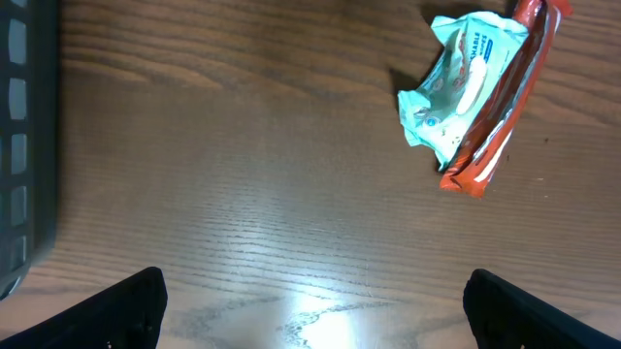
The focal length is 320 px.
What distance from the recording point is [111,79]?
26.1 cm

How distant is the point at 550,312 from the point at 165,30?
297mm

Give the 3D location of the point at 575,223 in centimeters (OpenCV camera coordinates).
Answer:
(24.7, 4.5, 29.3)

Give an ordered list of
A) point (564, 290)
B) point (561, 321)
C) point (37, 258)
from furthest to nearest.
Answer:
point (564, 290)
point (37, 258)
point (561, 321)

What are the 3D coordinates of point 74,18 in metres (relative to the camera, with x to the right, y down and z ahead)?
(-0.195, -0.128, 0.254)

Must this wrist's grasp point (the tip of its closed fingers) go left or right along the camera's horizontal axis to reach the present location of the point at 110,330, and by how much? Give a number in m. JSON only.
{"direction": "left", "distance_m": 0.047}

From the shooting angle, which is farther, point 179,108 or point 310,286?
point 310,286

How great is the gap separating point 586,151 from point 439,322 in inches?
8.20

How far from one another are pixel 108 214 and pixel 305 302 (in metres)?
0.193

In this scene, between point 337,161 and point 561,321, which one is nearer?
point 561,321

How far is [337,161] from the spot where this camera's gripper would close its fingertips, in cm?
18.8

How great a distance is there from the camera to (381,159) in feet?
0.912

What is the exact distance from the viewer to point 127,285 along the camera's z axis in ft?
0.266

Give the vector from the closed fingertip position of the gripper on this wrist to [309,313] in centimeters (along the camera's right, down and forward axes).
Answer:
(-0.3, 9.6, 19.8)

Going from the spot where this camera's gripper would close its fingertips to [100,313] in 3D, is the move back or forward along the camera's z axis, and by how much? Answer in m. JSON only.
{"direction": "back", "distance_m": 0.025}

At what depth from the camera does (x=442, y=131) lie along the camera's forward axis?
9.44 inches

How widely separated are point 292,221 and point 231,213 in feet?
0.179

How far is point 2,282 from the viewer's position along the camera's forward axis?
0.216m

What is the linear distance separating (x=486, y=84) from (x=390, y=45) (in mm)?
84

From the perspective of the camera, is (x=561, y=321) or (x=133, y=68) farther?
(x=133, y=68)

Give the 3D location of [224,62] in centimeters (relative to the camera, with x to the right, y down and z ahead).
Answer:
(-7.4, -9.4, 26.2)

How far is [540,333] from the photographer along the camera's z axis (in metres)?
0.065

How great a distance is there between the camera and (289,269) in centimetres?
28.7

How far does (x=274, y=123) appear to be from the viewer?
0.887 ft

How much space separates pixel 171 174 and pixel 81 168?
0.076 meters

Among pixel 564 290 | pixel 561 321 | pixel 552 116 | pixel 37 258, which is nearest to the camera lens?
pixel 561 321

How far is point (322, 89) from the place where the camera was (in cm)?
26.8
